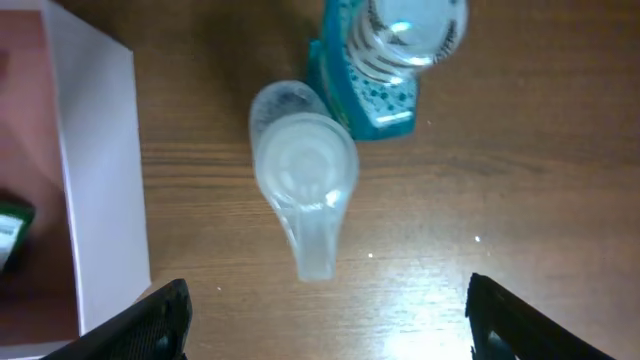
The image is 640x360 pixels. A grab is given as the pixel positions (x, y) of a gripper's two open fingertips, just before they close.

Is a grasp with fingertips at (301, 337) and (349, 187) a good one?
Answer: No

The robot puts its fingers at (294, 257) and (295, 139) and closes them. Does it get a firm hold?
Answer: No

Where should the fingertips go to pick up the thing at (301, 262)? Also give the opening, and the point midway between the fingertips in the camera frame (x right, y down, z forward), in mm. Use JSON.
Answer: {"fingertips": [[232, 189], [370, 184]], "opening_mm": 58, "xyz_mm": [-6, 3, 137]}

